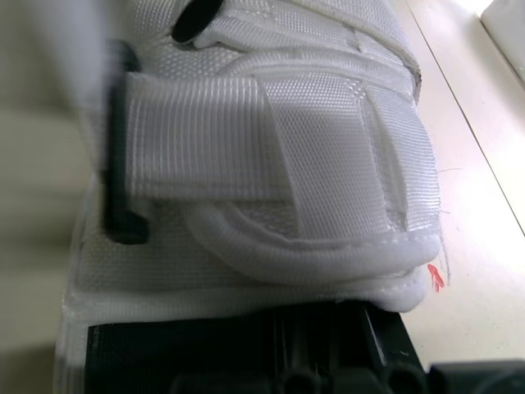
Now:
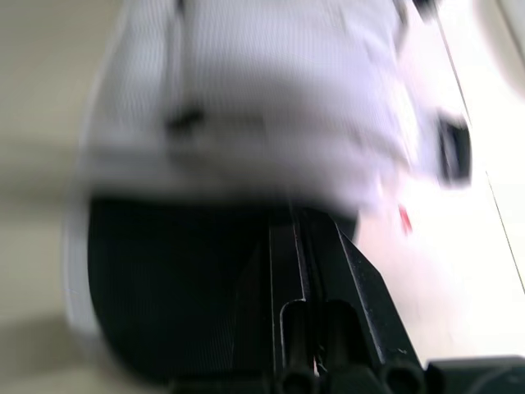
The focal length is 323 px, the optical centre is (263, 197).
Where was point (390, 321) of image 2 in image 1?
on the gripper
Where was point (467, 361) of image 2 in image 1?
on the gripper
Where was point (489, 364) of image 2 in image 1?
on the gripper
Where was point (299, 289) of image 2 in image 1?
on the gripper
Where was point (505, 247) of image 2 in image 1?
out of view
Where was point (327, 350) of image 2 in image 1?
on the gripper
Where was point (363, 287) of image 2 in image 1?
on the gripper
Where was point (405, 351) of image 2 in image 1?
on the gripper
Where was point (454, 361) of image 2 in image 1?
on the gripper
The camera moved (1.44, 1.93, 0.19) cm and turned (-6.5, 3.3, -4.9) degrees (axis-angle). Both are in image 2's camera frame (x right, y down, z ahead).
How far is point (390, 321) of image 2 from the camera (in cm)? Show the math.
In image 1: it moves with the camera, so can't triangulate
Depth ~ 5.9 cm
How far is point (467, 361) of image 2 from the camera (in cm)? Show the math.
In image 1: it moves with the camera, so can't triangulate
Depth ~ 5.4 cm
